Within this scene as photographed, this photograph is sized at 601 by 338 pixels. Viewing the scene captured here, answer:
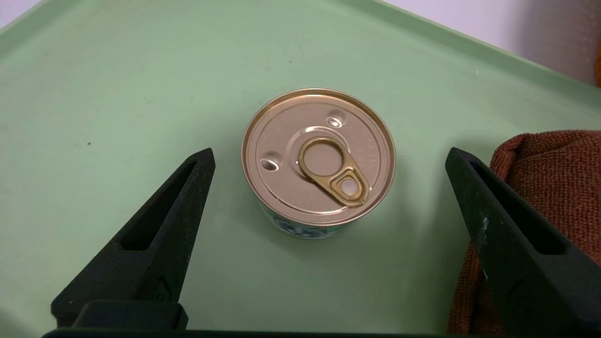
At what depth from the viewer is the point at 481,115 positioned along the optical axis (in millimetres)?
190

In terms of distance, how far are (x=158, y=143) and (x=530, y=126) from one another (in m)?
0.223

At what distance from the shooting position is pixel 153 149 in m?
0.168

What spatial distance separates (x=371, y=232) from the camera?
155 millimetres

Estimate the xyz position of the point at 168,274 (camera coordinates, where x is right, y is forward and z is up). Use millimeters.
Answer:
(-34, 76, -26)

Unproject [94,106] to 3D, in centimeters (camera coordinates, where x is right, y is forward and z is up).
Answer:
(-12.3, 17.9, 3.8)

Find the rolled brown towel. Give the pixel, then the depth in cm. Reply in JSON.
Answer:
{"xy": [554, 187], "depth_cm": 11.2}

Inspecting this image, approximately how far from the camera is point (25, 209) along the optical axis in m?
0.151

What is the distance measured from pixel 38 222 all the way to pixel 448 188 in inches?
8.33

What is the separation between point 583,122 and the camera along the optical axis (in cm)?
19.1

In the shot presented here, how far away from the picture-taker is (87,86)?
0.605ft

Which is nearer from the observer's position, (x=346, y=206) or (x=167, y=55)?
(x=346, y=206)

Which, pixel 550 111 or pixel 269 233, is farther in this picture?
pixel 550 111

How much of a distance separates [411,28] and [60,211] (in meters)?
0.241

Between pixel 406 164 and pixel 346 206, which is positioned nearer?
pixel 346 206

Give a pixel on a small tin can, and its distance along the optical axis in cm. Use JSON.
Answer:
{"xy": [318, 157], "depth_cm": 13.3}

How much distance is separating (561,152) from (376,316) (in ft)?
0.334

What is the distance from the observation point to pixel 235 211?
156 millimetres

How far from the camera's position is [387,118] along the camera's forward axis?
18.5 centimetres
